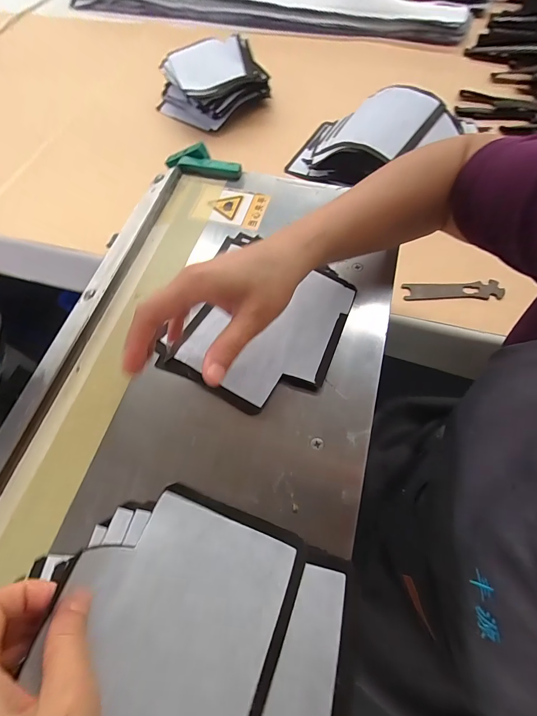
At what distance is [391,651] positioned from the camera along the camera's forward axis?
1.270 feet

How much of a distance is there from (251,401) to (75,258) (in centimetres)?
46.5

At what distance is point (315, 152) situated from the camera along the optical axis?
0.643 metres

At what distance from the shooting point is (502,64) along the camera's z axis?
77.7cm

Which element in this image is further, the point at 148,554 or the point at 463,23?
the point at 463,23

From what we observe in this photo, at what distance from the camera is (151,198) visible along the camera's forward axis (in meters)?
0.428

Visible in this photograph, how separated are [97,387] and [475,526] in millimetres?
324

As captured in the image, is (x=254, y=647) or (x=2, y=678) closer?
(x=2, y=678)

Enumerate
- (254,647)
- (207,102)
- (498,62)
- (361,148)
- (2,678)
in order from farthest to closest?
(498,62)
(207,102)
(361,148)
(254,647)
(2,678)

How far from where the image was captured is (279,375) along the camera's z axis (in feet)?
1.017

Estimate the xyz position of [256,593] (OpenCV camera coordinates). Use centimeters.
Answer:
(-0.8, 16.2, 23.5)

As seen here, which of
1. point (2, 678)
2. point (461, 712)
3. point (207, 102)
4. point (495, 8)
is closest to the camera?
point (2, 678)

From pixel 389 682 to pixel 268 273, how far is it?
0.468 meters

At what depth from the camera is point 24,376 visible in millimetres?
1243

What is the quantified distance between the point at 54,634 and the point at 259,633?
12.3 cm

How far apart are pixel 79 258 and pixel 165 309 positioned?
0.446 metres

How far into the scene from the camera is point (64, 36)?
105.4cm

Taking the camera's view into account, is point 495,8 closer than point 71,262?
No

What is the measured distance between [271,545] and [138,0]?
1.421 meters

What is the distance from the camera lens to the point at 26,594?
18.5 centimetres

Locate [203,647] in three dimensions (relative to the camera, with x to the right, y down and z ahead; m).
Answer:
(-0.042, 0.187, 0.220)

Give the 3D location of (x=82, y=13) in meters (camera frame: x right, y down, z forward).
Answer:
(-0.546, -1.012, 1.045)

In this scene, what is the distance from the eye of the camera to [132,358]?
0.239m
